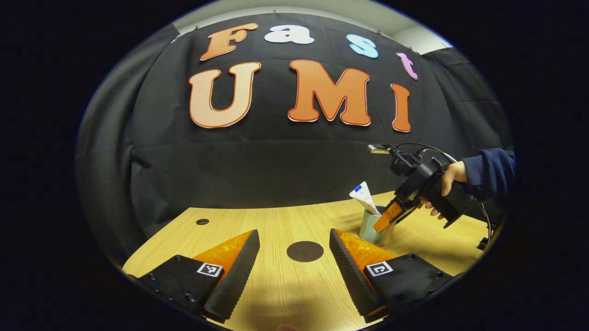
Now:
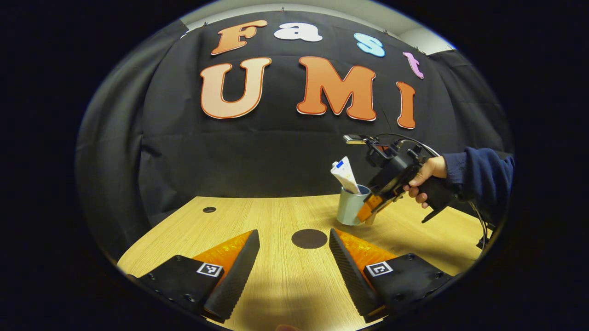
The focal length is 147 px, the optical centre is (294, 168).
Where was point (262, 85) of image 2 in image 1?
[252, 91]
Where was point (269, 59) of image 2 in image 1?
[259, 64]
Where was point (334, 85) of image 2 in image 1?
[327, 89]
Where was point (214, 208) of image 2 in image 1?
[207, 220]
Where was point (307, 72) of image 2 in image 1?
[298, 76]
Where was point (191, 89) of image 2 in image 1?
[180, 97]
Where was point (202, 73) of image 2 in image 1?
[191, 80]
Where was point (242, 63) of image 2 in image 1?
[231, 69]
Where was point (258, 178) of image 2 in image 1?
[251, 189]
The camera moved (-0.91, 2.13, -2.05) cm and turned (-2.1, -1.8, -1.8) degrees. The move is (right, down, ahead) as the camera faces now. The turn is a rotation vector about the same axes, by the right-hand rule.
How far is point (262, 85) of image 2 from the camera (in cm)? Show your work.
In image 1: (252, 91)
Lens distortion: too large to triangulate
Depth by eye: about 47.4 cm
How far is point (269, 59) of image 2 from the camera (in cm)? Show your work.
In image 1: (259, 64)
Lens distortion: too large to triangulate
Depth by eye: about 43.8 cm
